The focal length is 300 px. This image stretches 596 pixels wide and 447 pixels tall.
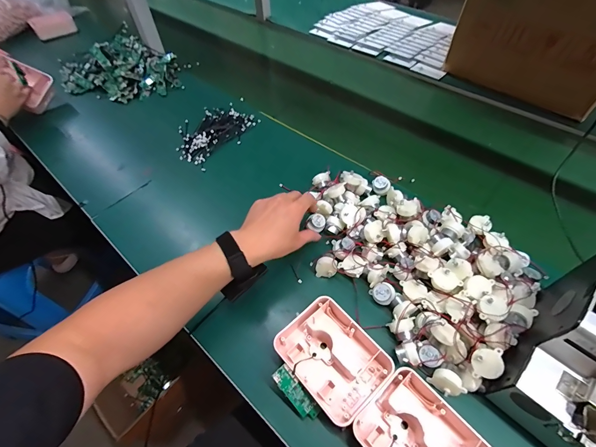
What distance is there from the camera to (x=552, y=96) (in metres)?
0.68

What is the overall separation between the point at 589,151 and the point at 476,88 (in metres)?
0.37

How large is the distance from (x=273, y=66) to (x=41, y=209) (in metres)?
0.95

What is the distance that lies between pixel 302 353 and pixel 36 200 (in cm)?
80.3

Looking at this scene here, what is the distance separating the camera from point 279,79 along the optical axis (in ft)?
4.24

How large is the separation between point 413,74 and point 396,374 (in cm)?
79.5

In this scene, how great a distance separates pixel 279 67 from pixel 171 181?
84.2 centimetres

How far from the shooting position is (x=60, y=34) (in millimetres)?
1049

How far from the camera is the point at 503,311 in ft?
1.21

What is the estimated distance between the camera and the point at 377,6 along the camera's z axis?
1103 mm

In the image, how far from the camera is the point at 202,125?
71.5 cm

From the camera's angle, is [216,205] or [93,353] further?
[216,205]

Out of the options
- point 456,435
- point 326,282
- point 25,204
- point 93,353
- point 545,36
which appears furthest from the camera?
point 25,204

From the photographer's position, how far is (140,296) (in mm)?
350

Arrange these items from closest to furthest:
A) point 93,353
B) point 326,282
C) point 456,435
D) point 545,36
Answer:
point 93,353, point 456,435, point 326,282, point 545,36

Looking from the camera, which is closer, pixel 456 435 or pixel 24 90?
pixel 456 435

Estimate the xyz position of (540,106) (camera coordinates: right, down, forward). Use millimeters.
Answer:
(573, -278, 713)

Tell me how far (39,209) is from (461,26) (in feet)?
3.79

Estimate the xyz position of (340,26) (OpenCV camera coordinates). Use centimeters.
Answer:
(14.0, -65.4, 100.1)

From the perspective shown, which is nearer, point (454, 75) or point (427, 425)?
point (427, 425)

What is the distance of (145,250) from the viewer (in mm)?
617

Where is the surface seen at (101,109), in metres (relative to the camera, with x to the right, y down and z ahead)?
(-0.504, -0.292, 0.775)

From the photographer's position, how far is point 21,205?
2.469 ft
